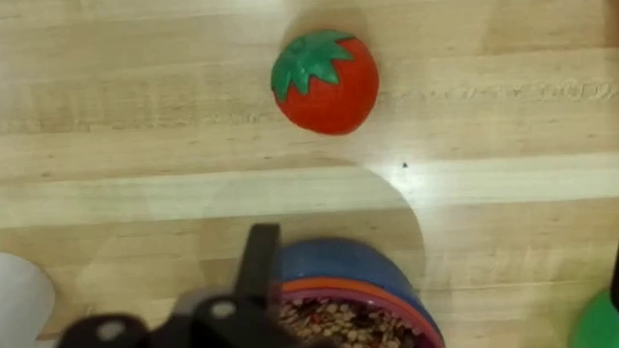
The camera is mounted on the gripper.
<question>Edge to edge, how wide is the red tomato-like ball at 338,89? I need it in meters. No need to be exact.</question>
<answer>0.04 m.</answer>
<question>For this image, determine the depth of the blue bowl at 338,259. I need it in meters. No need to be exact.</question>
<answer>0.30 m.</answer>
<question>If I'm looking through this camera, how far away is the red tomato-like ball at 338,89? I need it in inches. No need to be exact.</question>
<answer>9 in.</answer>
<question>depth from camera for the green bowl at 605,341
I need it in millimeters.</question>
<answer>316 mm.</answer>
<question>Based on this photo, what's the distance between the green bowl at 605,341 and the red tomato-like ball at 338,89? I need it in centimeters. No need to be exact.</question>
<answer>20 cm.</answer>
